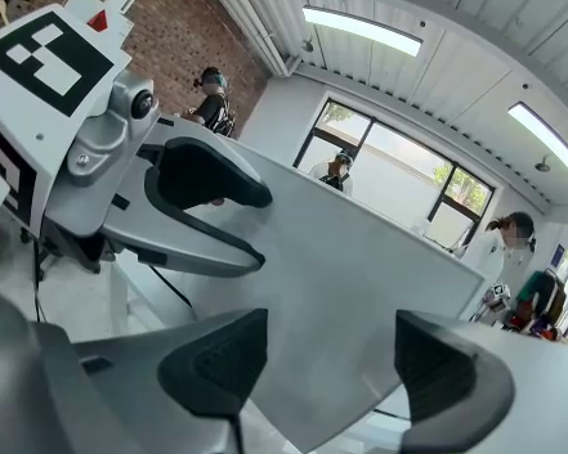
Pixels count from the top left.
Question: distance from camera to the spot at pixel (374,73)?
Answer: roughly 211 cm

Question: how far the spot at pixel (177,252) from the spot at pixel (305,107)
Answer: roughly 363 cm

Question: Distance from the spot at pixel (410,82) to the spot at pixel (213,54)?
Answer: roughly 264 cm

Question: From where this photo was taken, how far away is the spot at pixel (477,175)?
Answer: roughly 229 cm

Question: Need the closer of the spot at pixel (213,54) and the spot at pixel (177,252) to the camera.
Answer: the spot at pixel (177,252)

